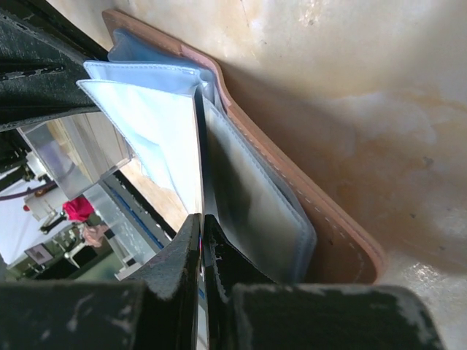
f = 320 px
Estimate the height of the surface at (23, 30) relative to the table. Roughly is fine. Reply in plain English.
It's 4 centimetres up.
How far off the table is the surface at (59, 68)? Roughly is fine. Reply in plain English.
Its height is 4 centimetres.
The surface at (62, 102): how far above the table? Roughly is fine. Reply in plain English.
It's 4 centimetres up.
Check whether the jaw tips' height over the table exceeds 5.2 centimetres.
No.
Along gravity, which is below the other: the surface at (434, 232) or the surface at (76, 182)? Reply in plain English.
The surface at (434, 232) is lower.
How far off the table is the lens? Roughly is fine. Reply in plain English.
It's 7 centimetres up.
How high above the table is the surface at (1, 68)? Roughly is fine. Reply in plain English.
It's 6 centimetres up.
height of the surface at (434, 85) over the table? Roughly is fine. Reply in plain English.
It's 0 centimetres up.
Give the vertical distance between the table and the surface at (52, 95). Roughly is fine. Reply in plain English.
Its height is 4 centimetres.
